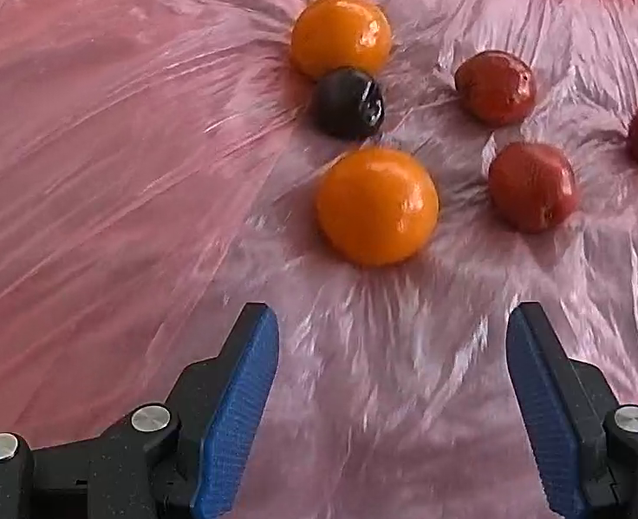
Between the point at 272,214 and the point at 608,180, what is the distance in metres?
0.134

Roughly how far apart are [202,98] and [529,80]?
0.128 metres

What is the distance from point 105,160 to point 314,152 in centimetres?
7.2

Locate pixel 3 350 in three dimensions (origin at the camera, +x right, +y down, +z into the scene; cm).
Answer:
(-9.3, 3.0, 13.6)

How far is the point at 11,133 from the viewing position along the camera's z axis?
6.37 inches

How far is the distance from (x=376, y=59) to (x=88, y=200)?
0.121 m

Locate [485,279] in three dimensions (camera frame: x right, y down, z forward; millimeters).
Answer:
(53, 7, 167)

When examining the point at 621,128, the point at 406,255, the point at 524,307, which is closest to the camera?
the point at 524,307

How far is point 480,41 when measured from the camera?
0.731 ft

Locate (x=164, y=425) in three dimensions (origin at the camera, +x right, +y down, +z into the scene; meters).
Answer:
(-0.025, 0.027, 0.082)

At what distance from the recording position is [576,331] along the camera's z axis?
0.156 m

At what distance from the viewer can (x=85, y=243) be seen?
15.3cm

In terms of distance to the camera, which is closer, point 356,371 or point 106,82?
point 356,371

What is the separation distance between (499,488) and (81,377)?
11.8cm

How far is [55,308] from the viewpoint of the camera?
0.143m

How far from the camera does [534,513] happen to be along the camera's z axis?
0.424 ft

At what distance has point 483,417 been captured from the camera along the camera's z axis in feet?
0.465

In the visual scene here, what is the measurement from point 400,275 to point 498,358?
0.040 meters

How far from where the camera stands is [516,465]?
13.6cm

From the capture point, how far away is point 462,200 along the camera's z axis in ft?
0.604

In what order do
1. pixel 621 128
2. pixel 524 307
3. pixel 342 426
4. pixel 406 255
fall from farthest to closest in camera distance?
pixel 621 128
pixel 406 255
pixel 342 426
pixel 524 307

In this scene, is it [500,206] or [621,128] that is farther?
[621,128]

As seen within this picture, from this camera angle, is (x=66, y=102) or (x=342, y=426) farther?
(x=66, y=102)
